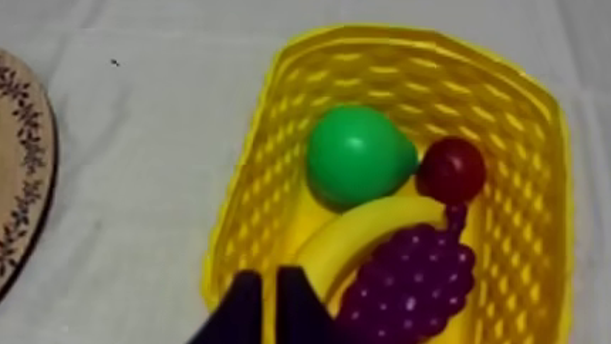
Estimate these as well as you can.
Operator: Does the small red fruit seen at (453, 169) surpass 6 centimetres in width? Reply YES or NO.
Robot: NO
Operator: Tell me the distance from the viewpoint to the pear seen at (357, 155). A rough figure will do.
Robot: About 34 centimetres
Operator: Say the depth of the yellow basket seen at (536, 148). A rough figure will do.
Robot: About 33 centimetres
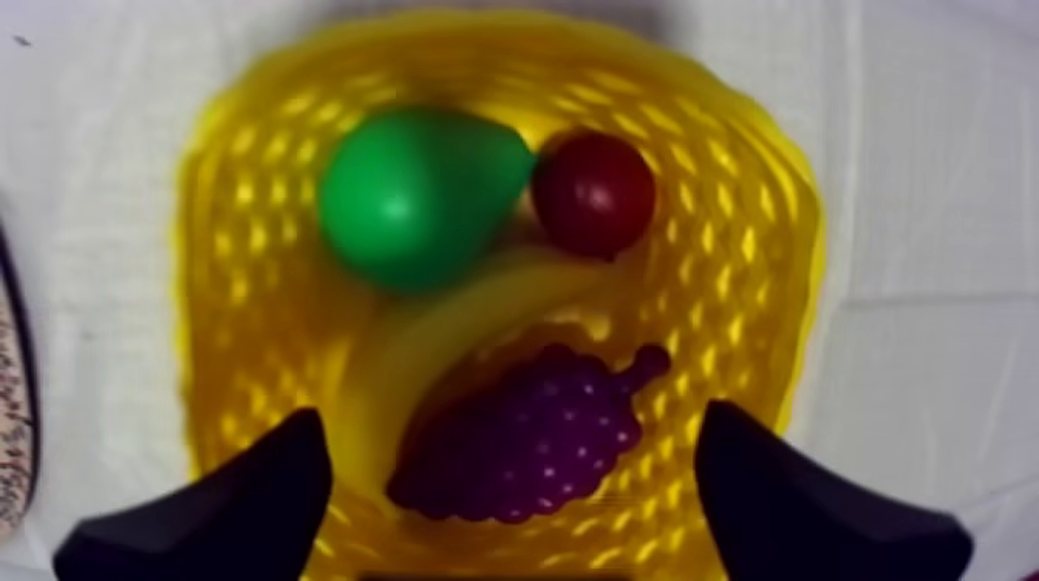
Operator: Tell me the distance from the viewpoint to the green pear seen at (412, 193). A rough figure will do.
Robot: About 19 centimetres
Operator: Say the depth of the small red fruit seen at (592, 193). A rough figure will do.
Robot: About 21 centimetres
